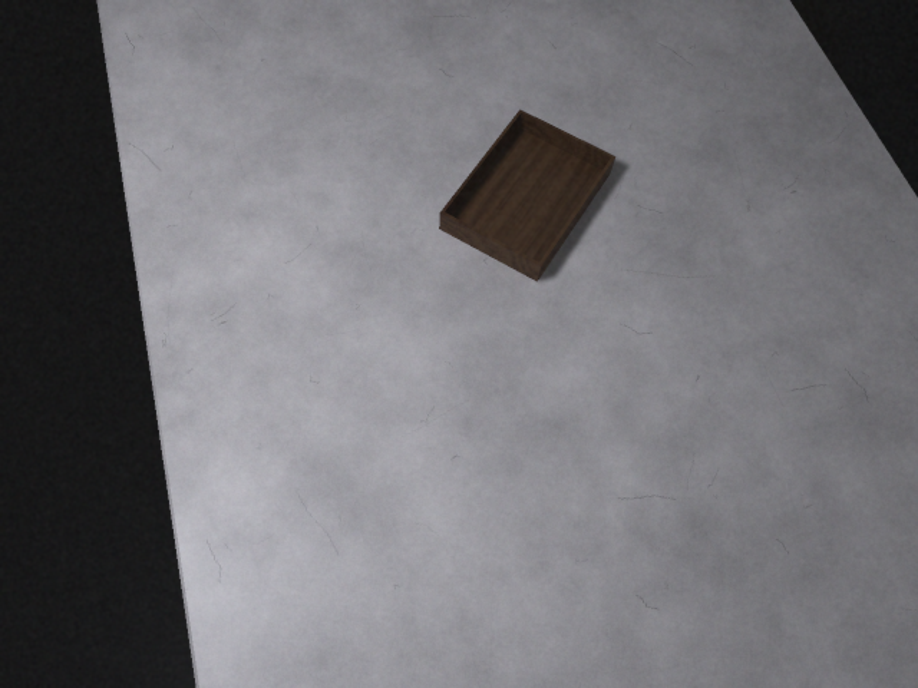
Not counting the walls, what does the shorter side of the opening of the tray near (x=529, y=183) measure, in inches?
2.7 inches
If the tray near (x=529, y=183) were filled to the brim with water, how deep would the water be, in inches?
0.6 inches
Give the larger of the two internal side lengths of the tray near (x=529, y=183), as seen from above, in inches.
3.8 inches
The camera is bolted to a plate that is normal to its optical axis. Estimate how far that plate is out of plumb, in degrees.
63 deg
